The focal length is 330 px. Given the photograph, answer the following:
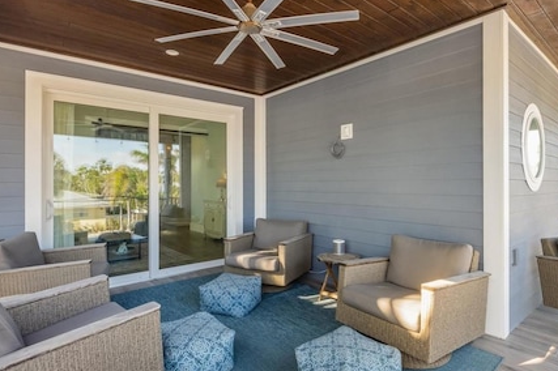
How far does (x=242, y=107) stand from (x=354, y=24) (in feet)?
8.64

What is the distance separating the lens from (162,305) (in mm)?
3620

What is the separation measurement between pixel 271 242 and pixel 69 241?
2.38 meters

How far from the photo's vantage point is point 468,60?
111 inches

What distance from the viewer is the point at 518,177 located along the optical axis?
282 cm

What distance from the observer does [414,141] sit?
10.6 feet

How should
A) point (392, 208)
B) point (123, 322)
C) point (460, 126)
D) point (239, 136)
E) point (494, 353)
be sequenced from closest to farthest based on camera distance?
point (123, 322), point (494, 353), point (460, 126), point (392, 208), point (239, 136)

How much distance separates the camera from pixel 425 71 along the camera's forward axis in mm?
3157

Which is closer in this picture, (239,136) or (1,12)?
(1,12)

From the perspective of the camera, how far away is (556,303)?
9.00ft

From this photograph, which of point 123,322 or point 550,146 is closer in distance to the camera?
point 123,322

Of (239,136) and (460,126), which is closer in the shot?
(460,126)

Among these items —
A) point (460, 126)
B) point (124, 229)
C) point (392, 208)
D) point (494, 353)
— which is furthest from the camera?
point (124, 229)

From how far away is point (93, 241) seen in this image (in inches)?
168

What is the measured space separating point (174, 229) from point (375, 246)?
2819 mm

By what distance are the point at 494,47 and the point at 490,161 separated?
0.94 meters

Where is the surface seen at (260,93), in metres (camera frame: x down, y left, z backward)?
(-1.48, 0.26, -5.37)

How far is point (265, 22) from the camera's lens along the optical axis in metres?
2.25

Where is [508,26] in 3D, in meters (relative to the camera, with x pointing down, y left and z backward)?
(-1.36, -1.97, -2.68)

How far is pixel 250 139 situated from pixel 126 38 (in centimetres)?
230

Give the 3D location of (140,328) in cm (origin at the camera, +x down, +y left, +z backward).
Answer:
(79, 75, -187)

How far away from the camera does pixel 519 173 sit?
285 centimetres

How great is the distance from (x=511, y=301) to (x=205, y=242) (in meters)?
3.96
